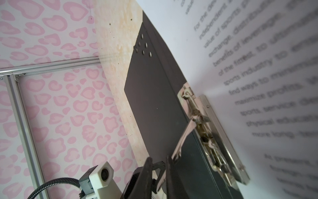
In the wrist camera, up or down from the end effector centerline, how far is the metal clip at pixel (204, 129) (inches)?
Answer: That's 0.8 in up, gripper frame.
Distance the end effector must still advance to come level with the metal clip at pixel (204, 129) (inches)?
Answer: Close to 0.7 in.
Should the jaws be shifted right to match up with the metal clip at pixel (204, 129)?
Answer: Yes
